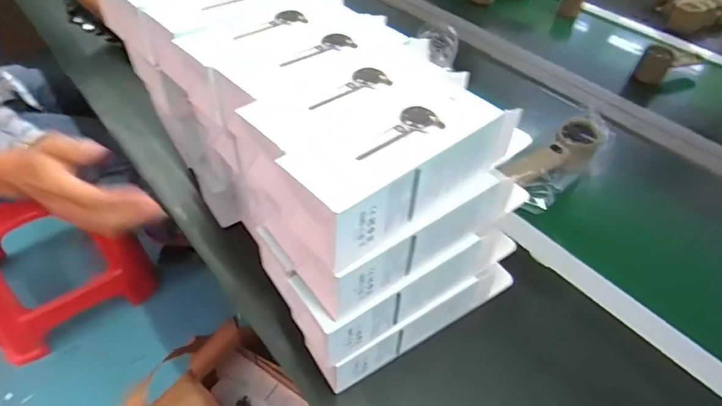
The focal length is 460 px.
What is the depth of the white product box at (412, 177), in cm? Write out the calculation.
Edges: (314, 251), (520, 112)
Real size ~ 18.3 cm
Apparent size = sqrt((520 - 314)**2 + (251 - 112)**2) = 249 px
Depth = focal length * real size / apparent size = 460 * 18.3 / 249 = 33.8 cm
